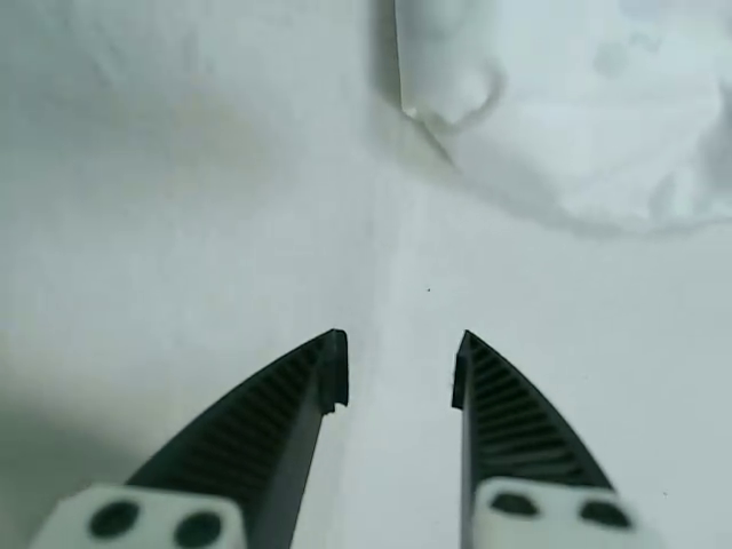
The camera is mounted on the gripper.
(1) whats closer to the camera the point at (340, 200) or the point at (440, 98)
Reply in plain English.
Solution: Of the point at (340, 200) and the point at (440, 98), the camera is closer to the point at (440, 98).
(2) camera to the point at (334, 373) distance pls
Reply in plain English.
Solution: The estimated depth of the point at (334, 373) from the camera is 125 millimeters.
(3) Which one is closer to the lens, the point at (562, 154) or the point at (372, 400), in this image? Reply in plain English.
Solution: In the depth comparison of the point at (562, 154) and the point at (372, 400), the closer one is the point at (562, 154).
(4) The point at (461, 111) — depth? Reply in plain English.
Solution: The range from the camera to the point at (461, 111) is 169 millimeters.
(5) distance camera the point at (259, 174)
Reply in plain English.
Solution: Measured from the camera, the point at (259, 174) is 197 millimeters away.
